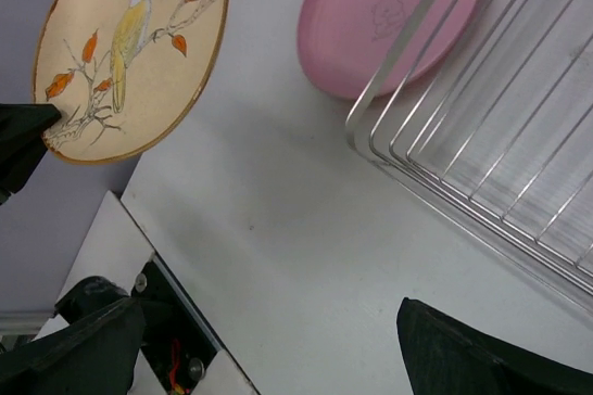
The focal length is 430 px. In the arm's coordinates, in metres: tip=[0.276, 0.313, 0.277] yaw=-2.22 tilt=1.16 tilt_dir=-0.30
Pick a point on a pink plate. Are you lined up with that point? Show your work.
Pink plate: at (386, 30)
Where the gripper would land if it went straight down: (476, 313)
Offset right in the image ≈ -0.058 m
Offset up in the image ≈ 0.288 m
Image right, in the arm's axes = (cos(yaw), sin(yaw)) = (cos(-2.22), sin(-2.22)) = (-0.605, -0.797)
Image up, in the arm's axes = (-sin(yaw), cos(yaw)) = (0.797, -0.605)
Move = offset right × image right + offset up × image up = -0.058 × (-0.605, -0.797) + 0.288 × (0.797, -0.605) = (0.265, -0.128) m
Goal = tip + move = (0.276, 0.313) + (0.265, -0.128) = (0.541, 0.185) m
Distance to move = √(0.265² + (-0.128)²) = 0.294 m
Lined up (within 0.02 m)? 0.294 ≥ 0.02, so no
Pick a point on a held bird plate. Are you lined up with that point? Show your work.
Held bird plate: at (130, 63)
Where the gripper would land if it went straight down: (476, 313)
Offset right in the image ≈ -0.168 m
Offset up in the image ≈ 0.186 m
Image right, in the arm's axes = (cos(yaw), sin(yaw)) = (cos(-2.22), sin(-2.22)) = (-0.605, -0.797)
Image up, in the arm's axes = (-sin(yaw), cos(yaw)) = (0.797, -0.605)
Move = offset right × image right + offset up × image up = -0.168 × (-0.605, -0.797) + 0.186 × (0.797, -0.605) = (0.250, 0.021) m
Goal = tip + move = (0.276, 0.313) + (0.250, 0.021) = (0.526, 0.334) m
Distance to move = √(0.250² + 0.021²) = 0.251 m
Lined up (within 0.02 m)? 0.251 ≥ 0.02, so no
